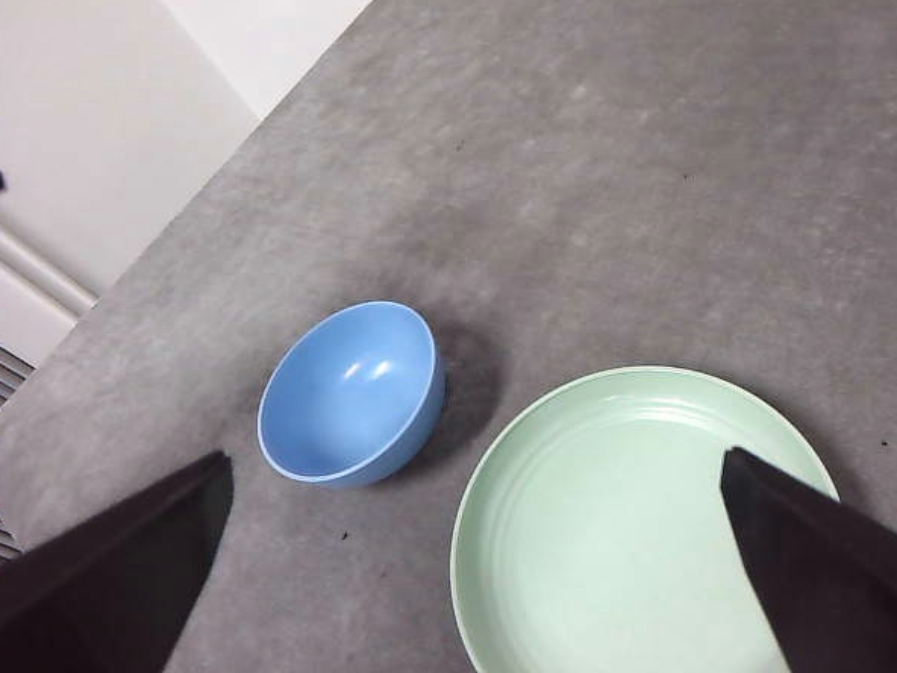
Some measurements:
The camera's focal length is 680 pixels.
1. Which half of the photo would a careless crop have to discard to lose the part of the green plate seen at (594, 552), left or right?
right
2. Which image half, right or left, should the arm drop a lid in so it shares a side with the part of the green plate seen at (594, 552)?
right
